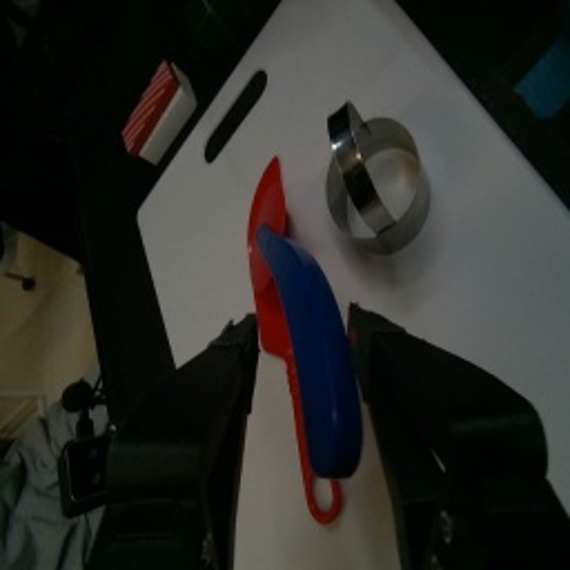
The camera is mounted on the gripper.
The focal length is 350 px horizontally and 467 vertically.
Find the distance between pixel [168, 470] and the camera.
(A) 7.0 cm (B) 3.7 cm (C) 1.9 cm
A
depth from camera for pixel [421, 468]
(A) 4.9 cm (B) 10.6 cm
B
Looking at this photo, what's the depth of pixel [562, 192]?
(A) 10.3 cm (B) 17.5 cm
B
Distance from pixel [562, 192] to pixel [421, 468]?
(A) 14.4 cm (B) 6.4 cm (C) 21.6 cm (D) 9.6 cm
A
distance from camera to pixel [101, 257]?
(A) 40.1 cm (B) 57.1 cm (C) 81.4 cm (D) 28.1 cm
A
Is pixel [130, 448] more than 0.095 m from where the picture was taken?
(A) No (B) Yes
A
